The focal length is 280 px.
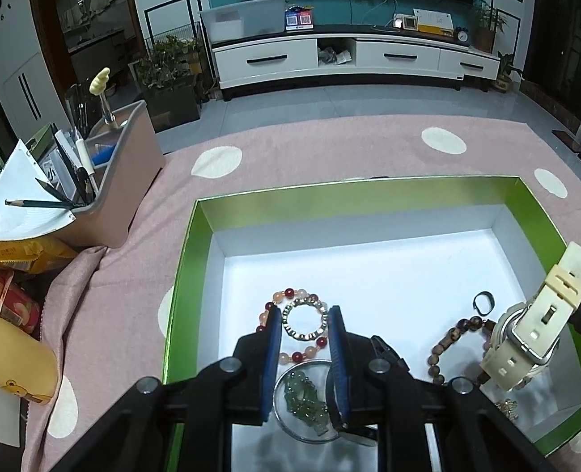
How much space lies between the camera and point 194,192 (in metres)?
0.31

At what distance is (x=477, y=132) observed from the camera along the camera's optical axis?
0.36 metres

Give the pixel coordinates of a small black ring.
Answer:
[483, 303]

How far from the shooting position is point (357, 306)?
20.2cm

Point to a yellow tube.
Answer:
[4, 354]

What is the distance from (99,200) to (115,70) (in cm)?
344.8

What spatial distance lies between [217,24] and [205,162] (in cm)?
139.5

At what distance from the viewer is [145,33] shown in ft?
4.20

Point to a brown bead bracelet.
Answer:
(442, 349)

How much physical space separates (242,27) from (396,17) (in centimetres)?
108.0

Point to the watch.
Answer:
(536, 322)

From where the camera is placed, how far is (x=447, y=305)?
0.625ft

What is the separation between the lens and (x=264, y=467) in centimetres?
13.2

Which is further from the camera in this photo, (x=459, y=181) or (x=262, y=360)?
(x=459, y=181)

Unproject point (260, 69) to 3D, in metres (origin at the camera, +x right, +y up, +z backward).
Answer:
(-0.190, 0.987, -1.410)

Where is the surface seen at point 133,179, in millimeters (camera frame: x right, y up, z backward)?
(-192, 70, -291)

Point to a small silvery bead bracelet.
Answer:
(306, 336)

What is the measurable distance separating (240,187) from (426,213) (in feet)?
0.65

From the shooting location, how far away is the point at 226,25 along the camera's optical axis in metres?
1.18

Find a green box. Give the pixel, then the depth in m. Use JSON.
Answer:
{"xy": [348, 186], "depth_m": 0.186}

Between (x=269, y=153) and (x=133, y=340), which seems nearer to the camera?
(x=133, y=340)

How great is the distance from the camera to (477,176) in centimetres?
17.9

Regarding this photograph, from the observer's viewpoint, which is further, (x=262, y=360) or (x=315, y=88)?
(x=315, y=88)
